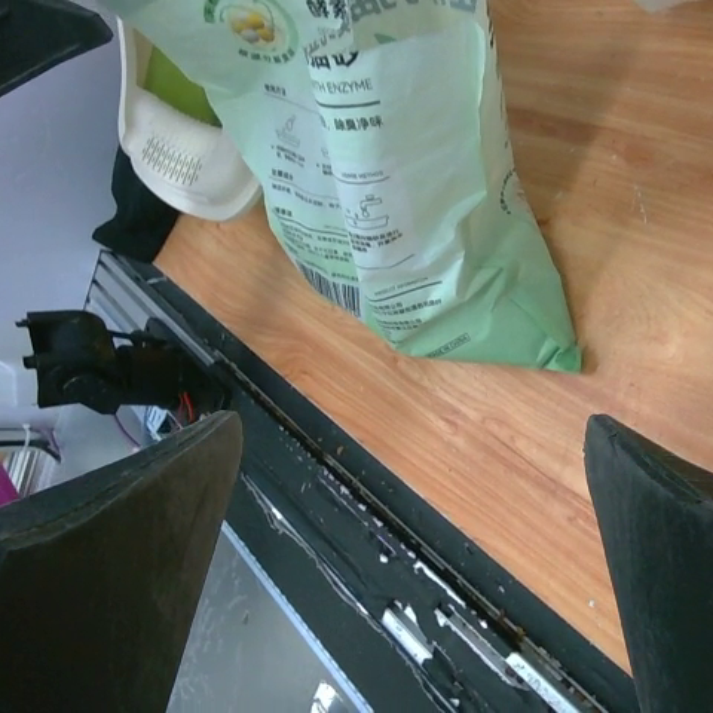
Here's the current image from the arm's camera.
Q: how far left-right is the green bag @ (361, 107) relative to the hand
Measure in meters.
A: For the fingers to line up with the green bag @ (361, 107), the hand should shift 0.022m to the left.
Q: Project the fingertip-to-green bag @ (361, 107) vector onto the approach axis: how long is it in meters?
A: Ignoring sideways offset, the green bag @ (361, 107) is ahead of the fingertips along the gripper's pointing direction by 0.136m.
